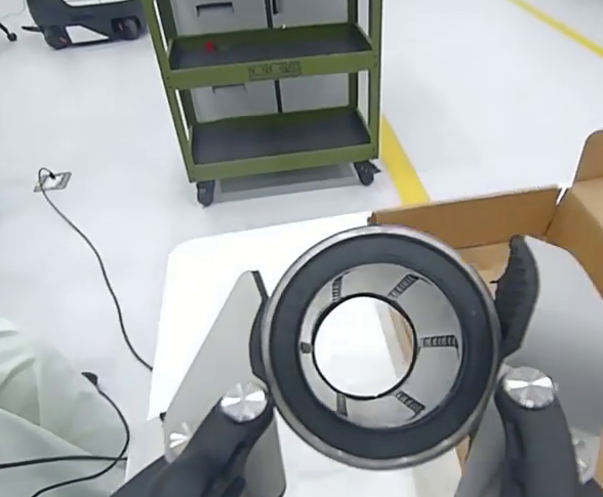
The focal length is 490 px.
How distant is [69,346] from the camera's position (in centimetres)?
130.9

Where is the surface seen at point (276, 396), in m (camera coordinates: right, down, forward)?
(-0.005, 0.029, 0.098)

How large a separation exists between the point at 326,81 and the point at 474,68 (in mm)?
1000

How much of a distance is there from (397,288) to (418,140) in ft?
6.263

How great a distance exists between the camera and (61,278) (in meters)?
1.520

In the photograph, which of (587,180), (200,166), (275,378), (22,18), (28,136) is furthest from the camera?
(22,18)

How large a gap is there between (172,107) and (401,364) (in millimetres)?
1337

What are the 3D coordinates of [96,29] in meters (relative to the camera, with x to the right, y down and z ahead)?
(-1.197, -1.290, 3.078)

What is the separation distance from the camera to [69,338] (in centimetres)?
133.1

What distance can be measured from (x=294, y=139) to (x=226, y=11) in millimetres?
464

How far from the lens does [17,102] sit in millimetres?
2572

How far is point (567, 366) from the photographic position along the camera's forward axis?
0.084 m

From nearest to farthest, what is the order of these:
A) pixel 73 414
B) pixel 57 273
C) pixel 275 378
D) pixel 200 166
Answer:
pixel 275 378 < pixel 73 414 < pixel 57 273 < pixel 200 166

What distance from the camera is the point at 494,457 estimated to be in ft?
0.261

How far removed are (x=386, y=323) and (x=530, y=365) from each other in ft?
1.294

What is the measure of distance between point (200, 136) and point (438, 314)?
1808mm

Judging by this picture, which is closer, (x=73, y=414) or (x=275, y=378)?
(x=275, y=378)

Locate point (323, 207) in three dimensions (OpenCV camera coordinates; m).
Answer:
(0.072, -0.140, 1.664)

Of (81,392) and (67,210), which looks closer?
(81,392)

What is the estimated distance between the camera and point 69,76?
9.105 feet

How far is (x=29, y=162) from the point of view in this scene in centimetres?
209.0

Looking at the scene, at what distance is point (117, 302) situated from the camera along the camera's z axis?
1.416 m
